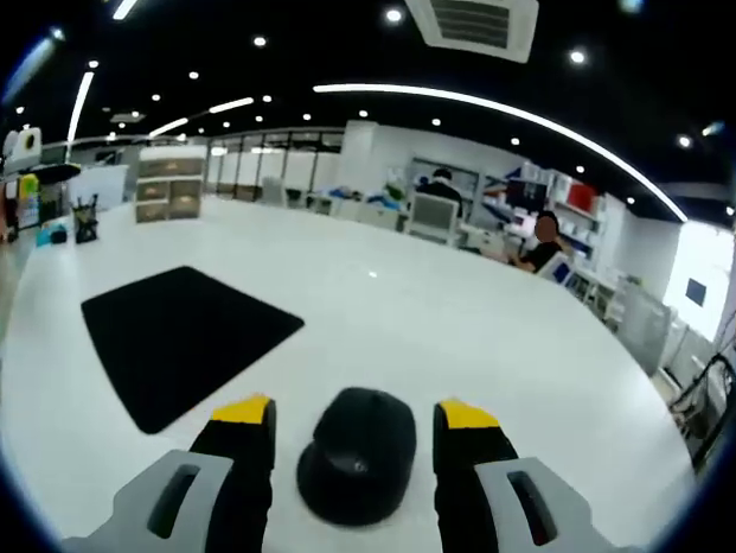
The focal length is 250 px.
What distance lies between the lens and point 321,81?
10.657 feet

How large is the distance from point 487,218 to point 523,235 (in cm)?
219.7

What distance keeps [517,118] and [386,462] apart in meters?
4.721

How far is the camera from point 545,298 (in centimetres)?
58.1

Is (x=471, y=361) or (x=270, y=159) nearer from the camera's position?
(x=471, y=361)

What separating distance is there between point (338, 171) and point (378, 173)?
0.908 m

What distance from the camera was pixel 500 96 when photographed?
251.1cm

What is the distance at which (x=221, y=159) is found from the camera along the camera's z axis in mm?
5491

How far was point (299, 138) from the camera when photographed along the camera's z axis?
5.385 m

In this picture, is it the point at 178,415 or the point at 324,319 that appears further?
the point at 324,319

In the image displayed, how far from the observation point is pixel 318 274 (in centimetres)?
41.4

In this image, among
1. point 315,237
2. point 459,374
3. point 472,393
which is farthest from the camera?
point 315,237

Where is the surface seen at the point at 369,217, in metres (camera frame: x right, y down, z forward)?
(0.015, -0.658, 2.766)

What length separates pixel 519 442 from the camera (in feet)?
0.479

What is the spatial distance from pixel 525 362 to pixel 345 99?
5245 millimetres

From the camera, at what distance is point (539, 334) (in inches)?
13.90

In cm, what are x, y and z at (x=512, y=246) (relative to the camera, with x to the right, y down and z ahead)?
(182.1, -39.5, 277.7)

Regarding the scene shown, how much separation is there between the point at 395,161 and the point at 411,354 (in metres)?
5.311

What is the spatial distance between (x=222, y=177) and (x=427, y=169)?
5.258 metres

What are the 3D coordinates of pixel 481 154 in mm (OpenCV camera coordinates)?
(2325, -2488, 4314)

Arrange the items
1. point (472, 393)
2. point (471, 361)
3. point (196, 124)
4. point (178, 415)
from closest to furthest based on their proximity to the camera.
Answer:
1. point (178, 415)
2. point (472, 393)
3. point (471, 361)
4. point (196, 124)

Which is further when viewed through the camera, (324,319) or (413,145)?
(413,145)

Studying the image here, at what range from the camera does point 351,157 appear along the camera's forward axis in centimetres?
503.0
